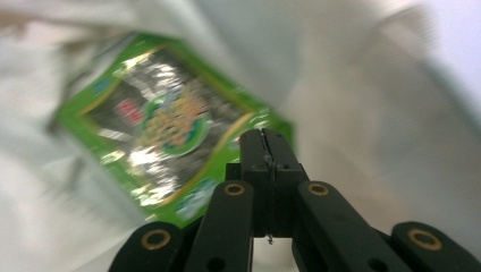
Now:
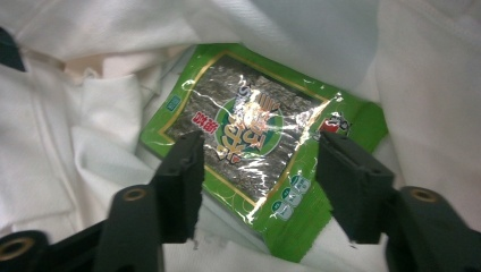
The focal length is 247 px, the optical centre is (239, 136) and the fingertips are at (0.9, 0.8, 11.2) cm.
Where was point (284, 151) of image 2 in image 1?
[201, 154]
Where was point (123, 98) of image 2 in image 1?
[42, 69]
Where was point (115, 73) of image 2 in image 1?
[37, 40]
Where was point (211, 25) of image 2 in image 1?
[155, 16]
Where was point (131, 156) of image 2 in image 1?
[37, 132]
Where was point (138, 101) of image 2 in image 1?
[62, 76]
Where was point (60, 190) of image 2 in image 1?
out of view
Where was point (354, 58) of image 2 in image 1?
[279, 81]
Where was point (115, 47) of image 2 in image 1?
[43, 11]
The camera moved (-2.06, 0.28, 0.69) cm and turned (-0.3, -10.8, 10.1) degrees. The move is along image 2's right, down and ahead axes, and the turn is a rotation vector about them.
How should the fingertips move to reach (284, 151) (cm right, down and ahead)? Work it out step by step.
Match in image 1: (201, 154)
Lens distortion: small
With the camera's turn undone = (201, 154) rotated by (0.3, 10.8, -10.1) degrees = (251, 155)
Disparity in x = 251 − 284 = -33 px
Pixels from centre = 251 − 239 = 12 px
Depth = (focal length × move right − pixels from centre × move ahead) / disparity = (247 × (-2.06) − 12 × 0.69) / (-33) = (-508.82 − 8.28) / (-33) = -517.1 / (-33) = 15.7 cm
Right of the camera = (x − centre x) × depth / focal length = (284 − 239) × 15.7 / 247 = 2.9 cm
Down from the camera = (y − centre y) × depth / focal length = (151 − 136) × 15.7 / 247 = 1.0 cm
Offset = (right, down, depth) − fingertips = (2.9, 1.0, 15.7) − (0.9, 0.8, 11.2) = (2.0, 0.2, 4.5) cm
Between the fingers? no
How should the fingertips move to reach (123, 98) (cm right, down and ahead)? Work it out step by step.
Match in image 1: (42, 69)
Lens distortion: small
With the camera's turn undone = (42, 69) rotated by (0.3, 10.8, -10.1) degrees = (101, 103)
Disparity in x = 101 − 123 = -22 px
Pixels from centre = 101 − 239 = -138 px
Depth = (focal length × move right − pixels from centre × move ahead) / disparity = (247 × (-2.06) − (-138) × 0.69) / (-22) = (-508.82 − (-95.22)) / (-22) = -413.6 / (-22) = 18.8 cm
Right of the camera = (x − centre x) × depth / focal length = (123 − 239) × 18.8 / 247 = -8.8 cm
Down from the camera = (y − centre y) × depth / focal length = (98 − 136) × 18.8 / 247 = -2.9 cm
Offset = (right, down, depth) − fingertips = (-8.8, -2.9, 18.8) − (0.9, 0.8, 11.2) = (-9.7, -3.7, 7.6) cm
Between the fingers? no
